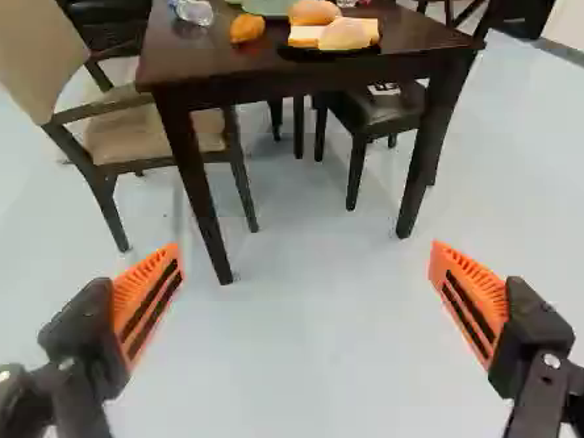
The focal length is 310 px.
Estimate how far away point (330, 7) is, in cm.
76.3
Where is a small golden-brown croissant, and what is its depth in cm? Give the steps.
Position in the image: (246, 28)
Opposite edges: (230, 28), (265, 28)
Span in pixels = 265 - 230 = 35 px
Real span ≈ 8.7 cm
Distance from the camera = focal length × real span / span in pixels = 310 × 8.7 / 35 = 77.1 cm
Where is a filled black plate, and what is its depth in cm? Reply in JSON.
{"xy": [326, 55], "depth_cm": 67.2}
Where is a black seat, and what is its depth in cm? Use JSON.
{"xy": [379, 108], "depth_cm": 109.8}
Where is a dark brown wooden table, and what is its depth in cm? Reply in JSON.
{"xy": [182, 53], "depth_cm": 67.6}
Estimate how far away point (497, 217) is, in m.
1.306
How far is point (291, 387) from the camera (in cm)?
83.1
